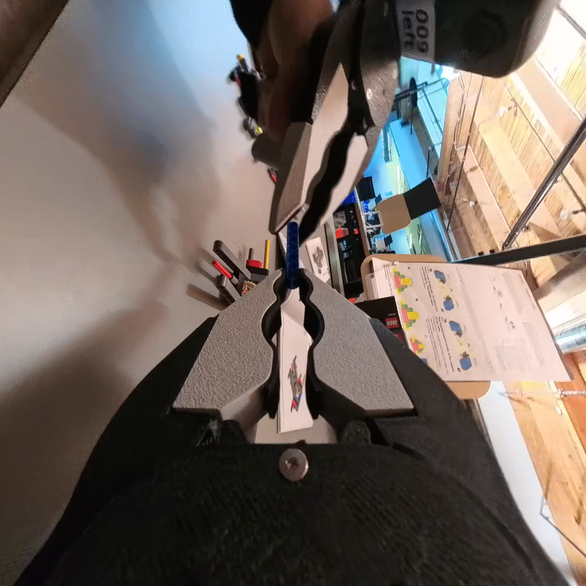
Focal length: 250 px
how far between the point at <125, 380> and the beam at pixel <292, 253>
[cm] 11.1 centimeters.
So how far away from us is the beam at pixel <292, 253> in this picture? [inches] 5.9 inches.
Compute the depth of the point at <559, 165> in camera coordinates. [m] 2.868 meters.
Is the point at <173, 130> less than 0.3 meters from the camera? Yep.
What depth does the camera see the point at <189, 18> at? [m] 0.254 meters.
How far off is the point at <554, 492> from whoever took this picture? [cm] 457.5 centimeters.
